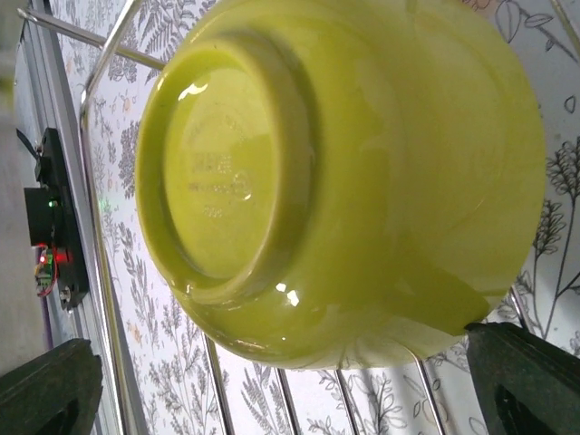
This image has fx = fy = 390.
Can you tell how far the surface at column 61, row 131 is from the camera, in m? 0.421 metres
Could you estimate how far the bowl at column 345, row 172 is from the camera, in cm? 6.9 centimetres
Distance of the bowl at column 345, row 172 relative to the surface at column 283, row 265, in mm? 21 millimetres
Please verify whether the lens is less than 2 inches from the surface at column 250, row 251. no
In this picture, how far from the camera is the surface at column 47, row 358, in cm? 7.5 centimetres
